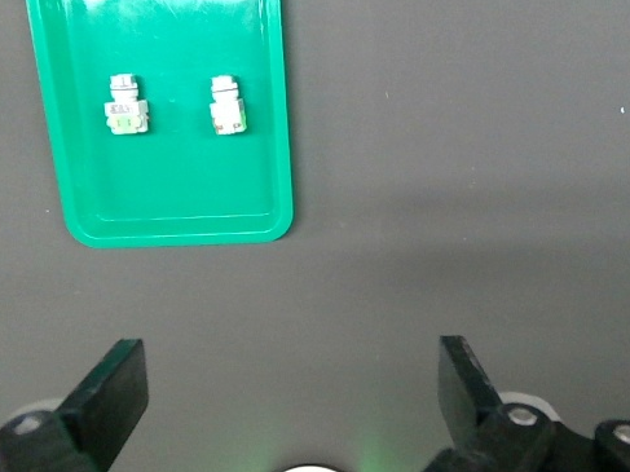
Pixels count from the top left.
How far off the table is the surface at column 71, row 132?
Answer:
1.7 cm
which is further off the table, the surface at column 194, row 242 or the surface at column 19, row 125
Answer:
the surface at column 194, row 242
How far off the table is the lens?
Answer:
57.0 cm
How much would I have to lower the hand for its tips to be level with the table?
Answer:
42.5 cm
